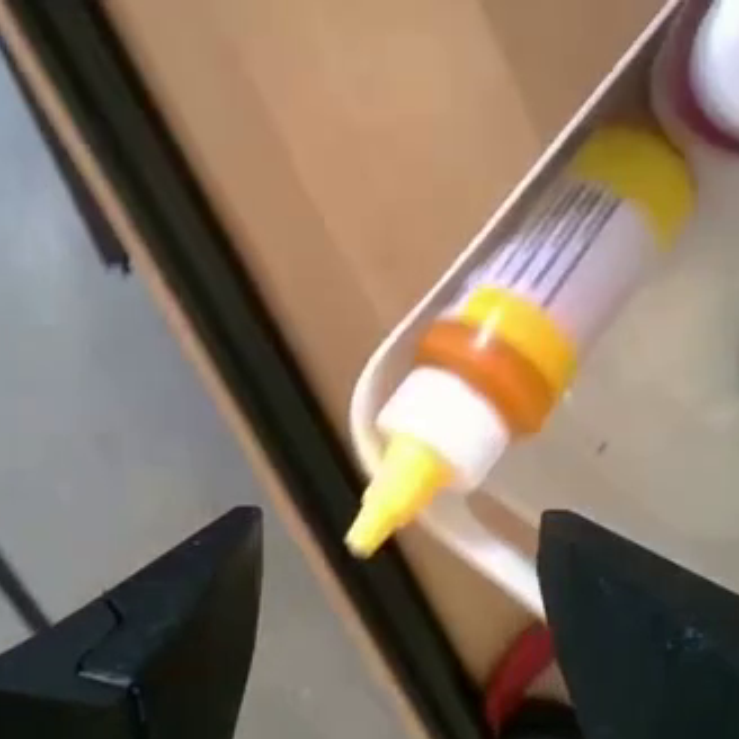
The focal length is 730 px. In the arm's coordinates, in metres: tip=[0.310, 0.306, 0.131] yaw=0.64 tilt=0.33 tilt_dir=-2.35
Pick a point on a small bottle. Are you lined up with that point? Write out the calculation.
Small bottle: at (508, 339)
Going straight down, the gripper lands at: (453, 422)
Error right in the picture ≈ 0.008 m
Error up in the picture ≈ 0.015 m
Picture right, in the arm's axes = (cos(yaw), sin(yaw)) = (cos(0.64), sin(0.64)) = (0.802, 0.597)
Picture up, in the arm's axes = (-sin(yaw), cos(yaw)) = (-0.597, 0.802)
Move = error right · picture right + error up · picture up = 0.008 · (0.802, 0.597) + 0.015 · (-0.597, 0.802) = (-0.003, 0.017) m
Target = tip + move = (0.310, 0.306) + (-0.003, 0.017) = (0.307, 0.323) m
Length of the move = √((-0.003)² + 0.017²) = 0.017 m
Lined up (within 0.02 m)? 0.017 < 0.02, so yes
